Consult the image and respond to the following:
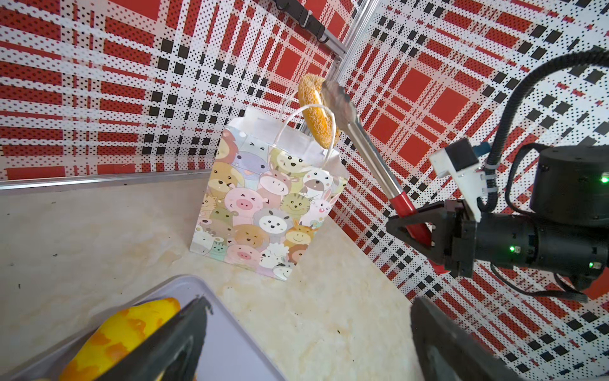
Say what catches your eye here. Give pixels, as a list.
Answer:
- speckled ring (318,129)

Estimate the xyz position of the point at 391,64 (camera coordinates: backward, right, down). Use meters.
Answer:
(-0.671, 0.259, -0.363)

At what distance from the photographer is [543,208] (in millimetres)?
219

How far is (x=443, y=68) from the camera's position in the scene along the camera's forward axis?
598 millimetres

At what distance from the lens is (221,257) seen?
42.7cm

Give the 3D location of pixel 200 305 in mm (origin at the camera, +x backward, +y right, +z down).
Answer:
(-100, -51, 51)

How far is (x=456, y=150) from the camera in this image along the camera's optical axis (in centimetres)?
25.6

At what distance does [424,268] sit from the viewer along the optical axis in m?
0.687

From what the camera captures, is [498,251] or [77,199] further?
[77,199]

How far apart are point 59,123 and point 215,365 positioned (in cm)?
47.3

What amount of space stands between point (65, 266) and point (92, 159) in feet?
0.794

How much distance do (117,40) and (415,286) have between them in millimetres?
932

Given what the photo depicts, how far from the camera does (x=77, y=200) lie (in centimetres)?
38.5

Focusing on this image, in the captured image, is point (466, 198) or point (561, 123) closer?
point (466, 198)

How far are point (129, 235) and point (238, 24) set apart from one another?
0.456 metres

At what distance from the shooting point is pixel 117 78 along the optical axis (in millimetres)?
396

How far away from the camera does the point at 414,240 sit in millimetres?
298

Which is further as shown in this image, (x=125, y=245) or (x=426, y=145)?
(x=426, y=145)
